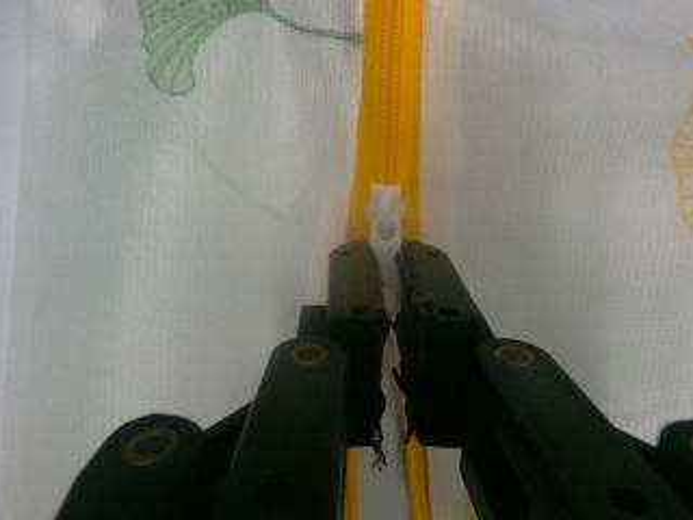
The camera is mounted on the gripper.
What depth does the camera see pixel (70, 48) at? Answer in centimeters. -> 12.3 centimetres
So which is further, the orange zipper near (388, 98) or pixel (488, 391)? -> The orange zipper near (388, 98)
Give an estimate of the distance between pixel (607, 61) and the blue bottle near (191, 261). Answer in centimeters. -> No blue bottle in view, so I can't say.
